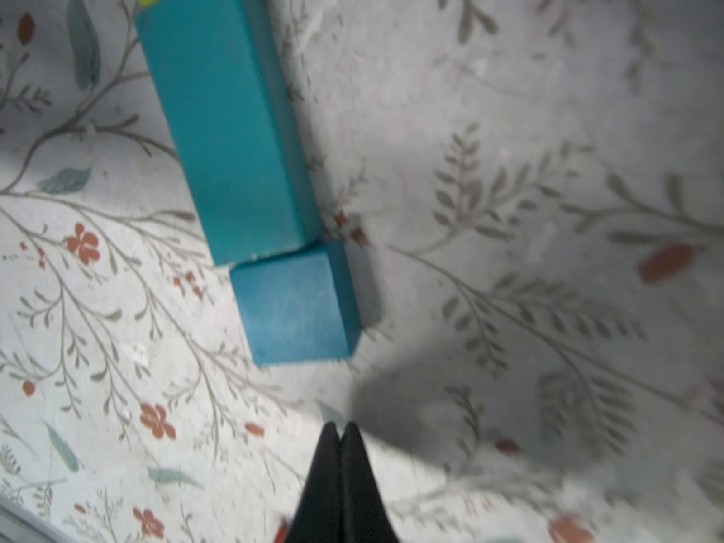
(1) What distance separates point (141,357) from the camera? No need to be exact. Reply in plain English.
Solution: From the lens, point (141,357) is about 12 centimetres away.
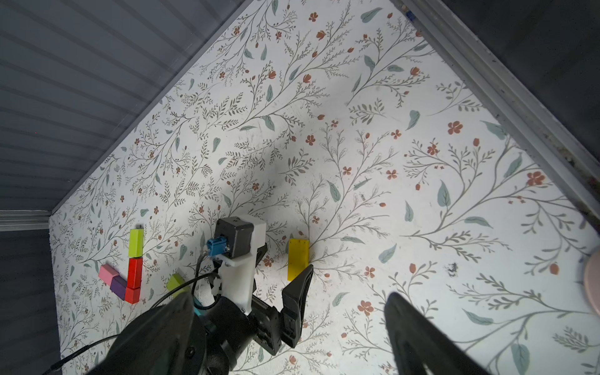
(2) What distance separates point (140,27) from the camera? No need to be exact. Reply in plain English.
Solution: From the lens, point (140,27) is about 45 centimetres away.
